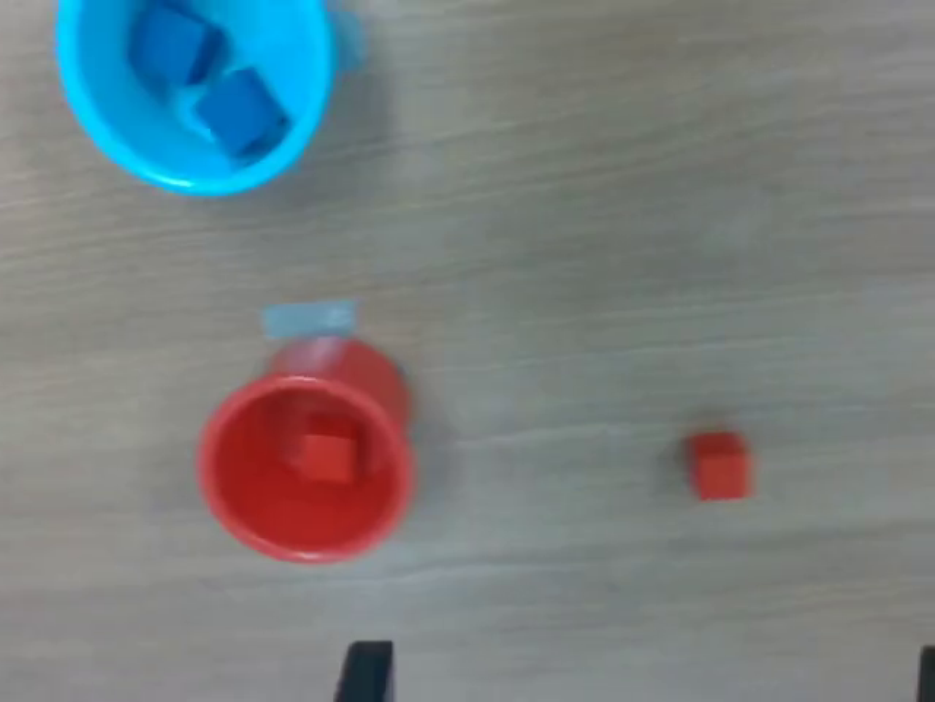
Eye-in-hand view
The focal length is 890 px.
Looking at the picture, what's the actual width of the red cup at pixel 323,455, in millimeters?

89 millimeters.

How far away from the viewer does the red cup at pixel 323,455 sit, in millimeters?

443 millimeters.

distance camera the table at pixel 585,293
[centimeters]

43.4 centimeters.

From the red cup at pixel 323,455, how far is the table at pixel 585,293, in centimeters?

15.2 centimeters.

